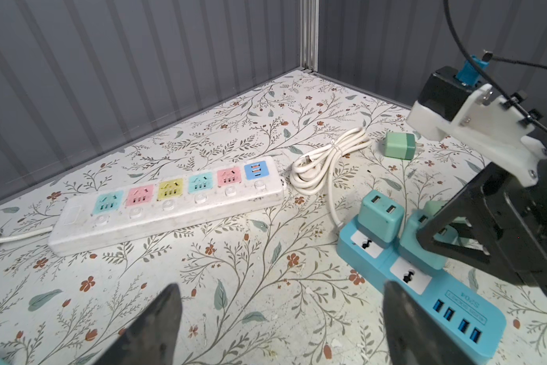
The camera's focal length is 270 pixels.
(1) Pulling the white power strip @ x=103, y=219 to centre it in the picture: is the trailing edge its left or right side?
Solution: Left.
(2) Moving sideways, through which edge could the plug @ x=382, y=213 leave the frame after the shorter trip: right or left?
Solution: Right.
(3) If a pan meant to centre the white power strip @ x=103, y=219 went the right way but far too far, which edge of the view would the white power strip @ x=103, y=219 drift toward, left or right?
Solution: Right.
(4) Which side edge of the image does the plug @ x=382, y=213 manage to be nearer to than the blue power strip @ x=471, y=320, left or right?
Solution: Left.
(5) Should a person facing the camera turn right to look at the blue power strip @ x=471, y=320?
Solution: No.
